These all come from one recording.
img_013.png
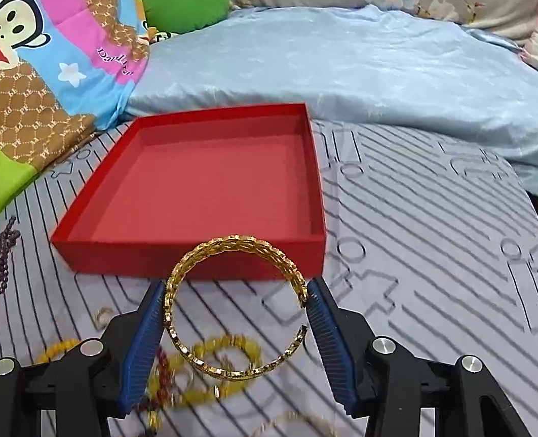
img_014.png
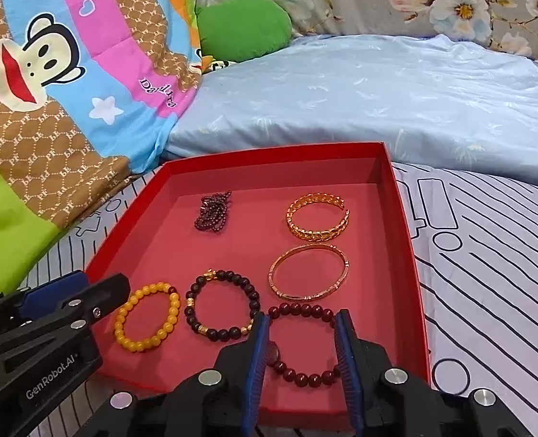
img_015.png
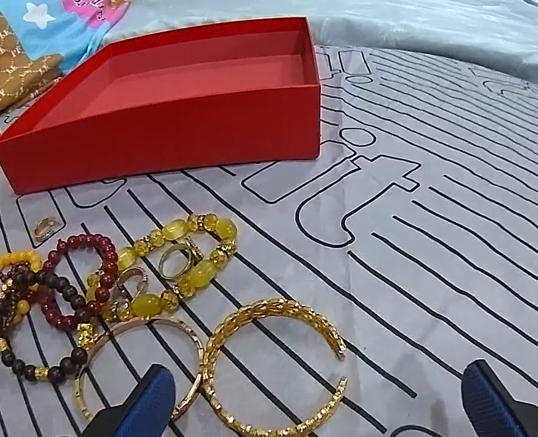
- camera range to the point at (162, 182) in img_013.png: 36.0 cm
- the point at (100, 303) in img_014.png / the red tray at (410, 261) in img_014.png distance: 16.8 cm
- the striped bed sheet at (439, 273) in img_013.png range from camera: 24.0 cm
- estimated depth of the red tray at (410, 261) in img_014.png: 15.2 cm
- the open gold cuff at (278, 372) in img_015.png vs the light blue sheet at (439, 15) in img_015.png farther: the light blue sheet
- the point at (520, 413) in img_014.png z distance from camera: 9.6 cm
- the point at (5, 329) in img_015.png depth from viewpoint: 15.8 cm
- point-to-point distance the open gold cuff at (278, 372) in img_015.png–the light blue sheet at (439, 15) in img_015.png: 56.5 cm
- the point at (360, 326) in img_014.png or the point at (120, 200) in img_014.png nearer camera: the point at (360, 326) in img_014.png
